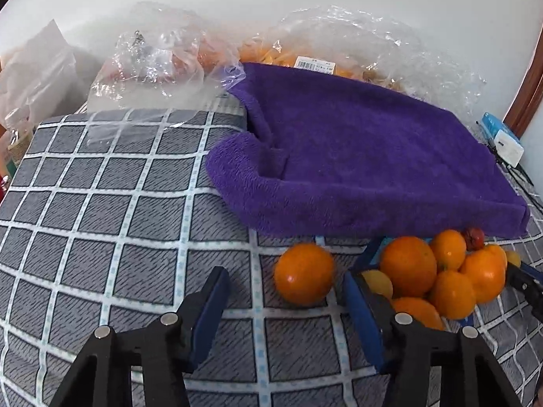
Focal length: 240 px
The distance from the grey checked cloth at (94, 233) to the lone orange at (304, 274) is 13.3 centimetres.
The real width of the lone orange is roughly 3.0 centimetres.
The nearer to the camera, of the lone orange and the small red fruit, is the lone orange.
